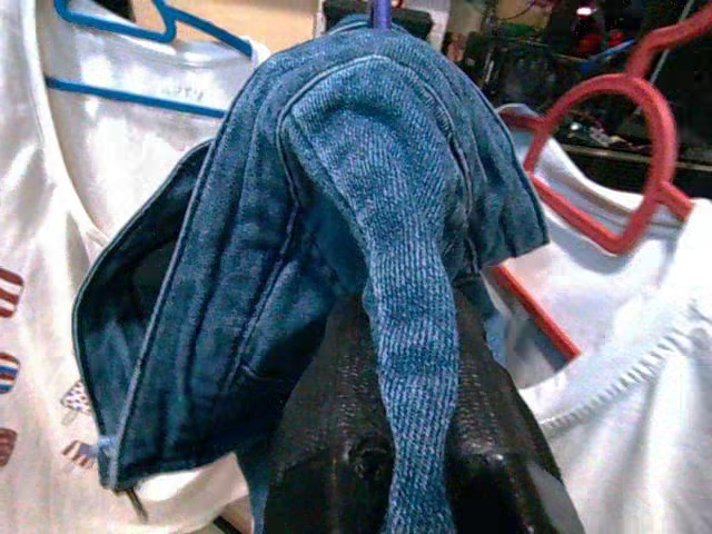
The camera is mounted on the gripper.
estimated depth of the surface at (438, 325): 6.8 centimeters.
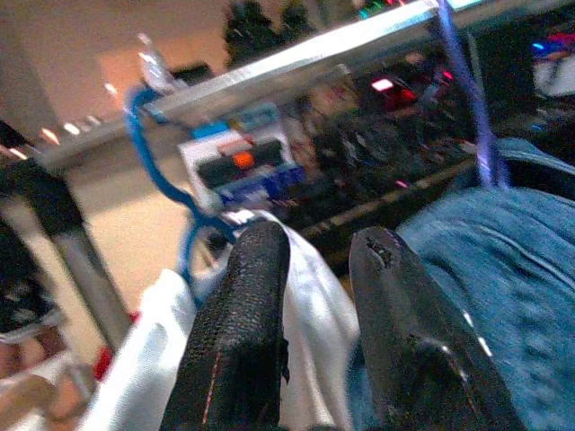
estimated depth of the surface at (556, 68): 101.1 centimeters.
